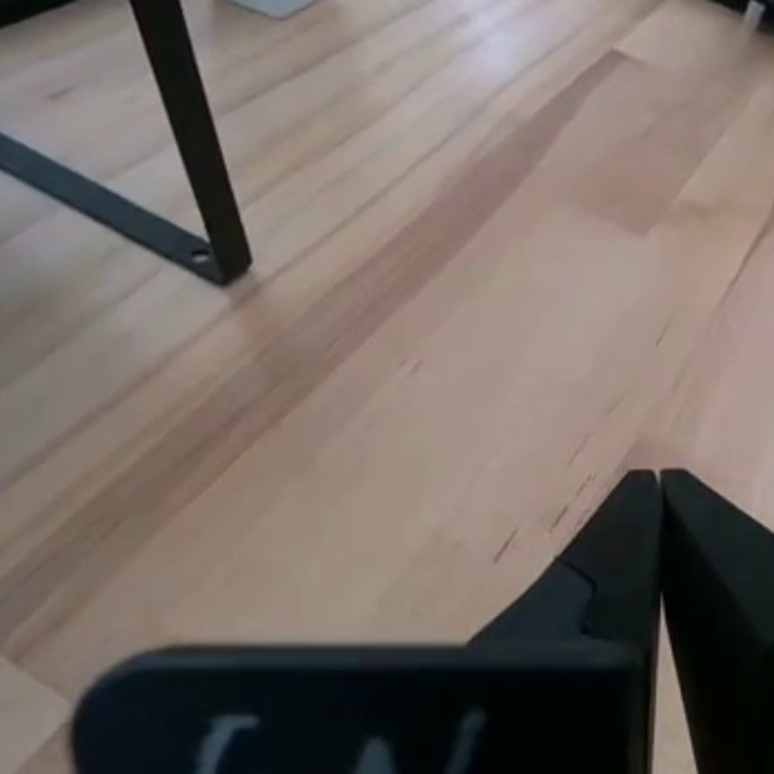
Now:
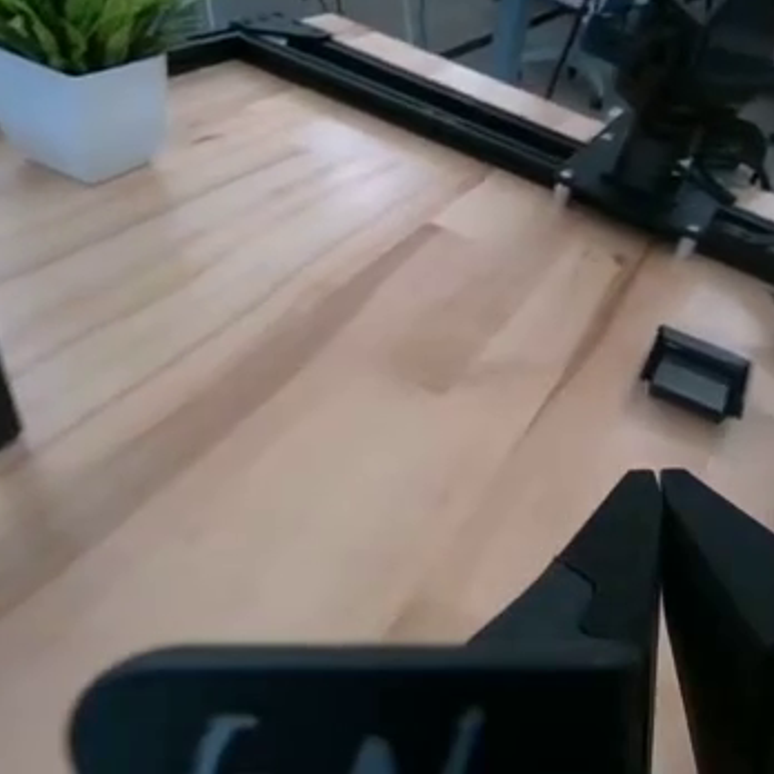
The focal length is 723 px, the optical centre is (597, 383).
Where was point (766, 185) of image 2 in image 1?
out of view
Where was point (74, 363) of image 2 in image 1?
[287, 198]
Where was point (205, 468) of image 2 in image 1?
[419, 303]
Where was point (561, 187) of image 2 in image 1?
[754, 5]
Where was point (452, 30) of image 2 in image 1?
out of view
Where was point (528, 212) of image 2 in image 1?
[716, 36]
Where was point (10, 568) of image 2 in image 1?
[258, 392]
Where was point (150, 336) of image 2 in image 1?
[352, 172]
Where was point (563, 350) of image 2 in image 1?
[769, 187]
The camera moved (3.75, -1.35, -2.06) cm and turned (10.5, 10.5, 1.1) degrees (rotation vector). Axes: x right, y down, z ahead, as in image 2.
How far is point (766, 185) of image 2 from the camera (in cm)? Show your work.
In image 1: out of view, so can't triangulate
Depth ~ 72.2 cm
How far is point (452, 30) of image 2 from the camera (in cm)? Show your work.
In image 1: out of view, so can't triangulate
Depth ~ 275.7 cm
